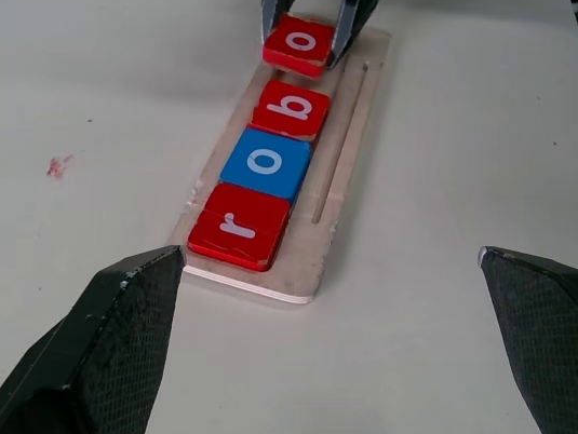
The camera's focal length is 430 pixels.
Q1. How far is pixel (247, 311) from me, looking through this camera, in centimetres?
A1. In this image, the depth of pixel (247, 311) is roughly 15.7 centimetres.

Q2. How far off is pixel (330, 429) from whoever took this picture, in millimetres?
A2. Seen from the camera, pixel (330, 429) lies at a depth of 137 millimetres.

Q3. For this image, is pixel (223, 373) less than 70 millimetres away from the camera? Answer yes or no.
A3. no

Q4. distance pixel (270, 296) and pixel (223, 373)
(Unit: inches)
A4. Pixel (270, 296) and pixel (223, 373) sit about 1.3 inches from each other.

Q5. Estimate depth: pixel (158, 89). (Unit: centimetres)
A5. The camera sees pixel (158, 89) at a depth of 21.8 centimetres.

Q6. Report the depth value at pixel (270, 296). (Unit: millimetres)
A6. The depth of pixel (270, 296) is 160 millimetres.

